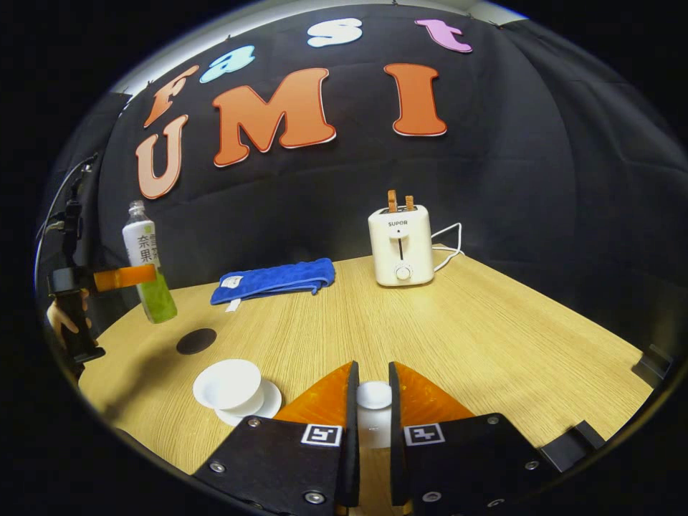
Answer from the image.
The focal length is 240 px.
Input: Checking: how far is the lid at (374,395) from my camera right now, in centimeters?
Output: About 10.4cm.
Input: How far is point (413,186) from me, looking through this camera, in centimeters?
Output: It's about 62.9cm away.
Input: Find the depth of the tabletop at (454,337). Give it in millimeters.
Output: I'd say 267mm.
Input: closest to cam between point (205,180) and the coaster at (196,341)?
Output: Closer: the coaster at (196,341)
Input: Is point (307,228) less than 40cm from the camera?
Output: nope
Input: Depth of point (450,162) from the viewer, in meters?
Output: Maybe 0.589m.
